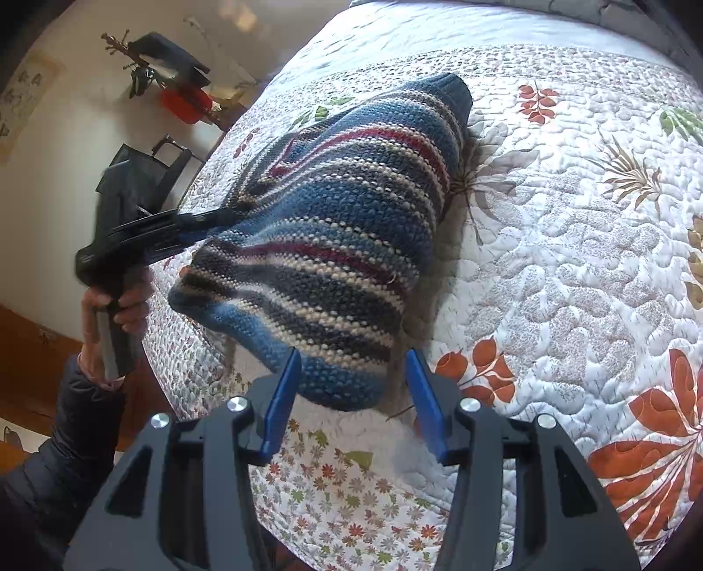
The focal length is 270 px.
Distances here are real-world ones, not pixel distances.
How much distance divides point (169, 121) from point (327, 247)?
2.42 m

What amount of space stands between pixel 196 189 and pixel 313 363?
0.72 metres

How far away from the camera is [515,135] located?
8.10 inches

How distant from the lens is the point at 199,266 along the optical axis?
0.788ft

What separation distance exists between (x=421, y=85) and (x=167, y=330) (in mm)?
538

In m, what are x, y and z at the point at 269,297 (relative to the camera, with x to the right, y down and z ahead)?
(-0.053, 0.006, 0.168)

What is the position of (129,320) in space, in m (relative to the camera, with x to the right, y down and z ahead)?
(-0.218, 0.031, 0.196)

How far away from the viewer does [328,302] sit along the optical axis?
14.4 cm

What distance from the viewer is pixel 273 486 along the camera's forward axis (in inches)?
8.18

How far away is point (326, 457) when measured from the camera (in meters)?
0.20

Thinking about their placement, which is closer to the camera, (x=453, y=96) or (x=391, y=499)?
(x=391, y=499)

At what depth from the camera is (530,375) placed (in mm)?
141

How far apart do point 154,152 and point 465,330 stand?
2.31m

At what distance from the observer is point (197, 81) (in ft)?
4.29

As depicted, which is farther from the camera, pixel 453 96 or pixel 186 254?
pixel 186 254

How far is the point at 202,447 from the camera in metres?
0.06

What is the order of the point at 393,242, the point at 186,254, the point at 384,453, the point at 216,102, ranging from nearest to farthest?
the point at 393,242, the point at 384,453, the point at 186,254, the point at 216,102

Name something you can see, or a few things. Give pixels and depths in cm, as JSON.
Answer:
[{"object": "sweater", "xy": [334, 237], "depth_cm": 14.4}, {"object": "quilt", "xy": [571, 246], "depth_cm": 14.7}]
